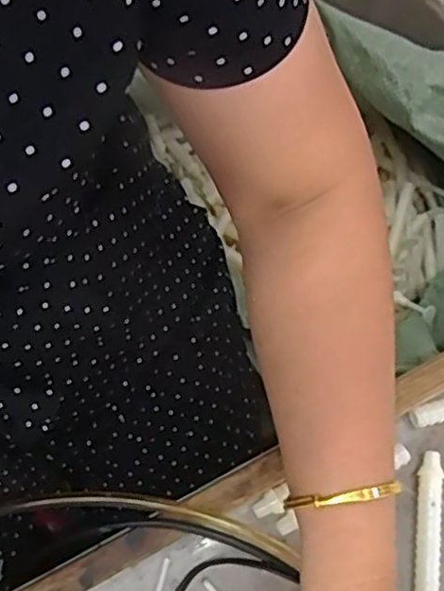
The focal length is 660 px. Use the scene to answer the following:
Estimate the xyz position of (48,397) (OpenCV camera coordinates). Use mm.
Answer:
(-98, 58, 362)

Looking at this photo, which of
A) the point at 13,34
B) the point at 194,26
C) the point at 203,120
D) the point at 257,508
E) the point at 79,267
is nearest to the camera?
the point at 13,34

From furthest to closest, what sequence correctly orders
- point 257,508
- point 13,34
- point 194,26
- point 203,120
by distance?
point 257,508 → point 203,120 → point 194,26 → point 13,34

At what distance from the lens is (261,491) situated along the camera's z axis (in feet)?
1.287

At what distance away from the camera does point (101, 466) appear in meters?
0.512

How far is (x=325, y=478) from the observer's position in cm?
32.3

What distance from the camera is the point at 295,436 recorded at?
0.336m

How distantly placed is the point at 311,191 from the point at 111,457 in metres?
0.284

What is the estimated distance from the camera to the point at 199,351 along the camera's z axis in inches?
19.88

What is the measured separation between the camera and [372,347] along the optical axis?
33.4cm

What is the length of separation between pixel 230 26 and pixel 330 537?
227 millimetres

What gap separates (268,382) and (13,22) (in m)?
0.217

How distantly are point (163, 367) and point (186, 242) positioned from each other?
0.097m

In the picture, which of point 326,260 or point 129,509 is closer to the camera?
point 326,260

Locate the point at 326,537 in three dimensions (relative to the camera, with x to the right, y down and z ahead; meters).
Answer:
(0.049, 0.116, 0.313)

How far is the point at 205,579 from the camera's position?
39.8 centimetres

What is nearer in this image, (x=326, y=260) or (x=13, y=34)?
(x=13, y=34)

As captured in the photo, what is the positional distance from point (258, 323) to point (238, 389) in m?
0.212

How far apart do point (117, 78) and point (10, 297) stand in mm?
159

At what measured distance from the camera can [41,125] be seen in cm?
21.6

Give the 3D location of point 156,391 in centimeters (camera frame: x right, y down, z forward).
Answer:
(-5.1, 7.4, 49.9)

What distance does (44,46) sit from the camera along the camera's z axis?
0.210 meters
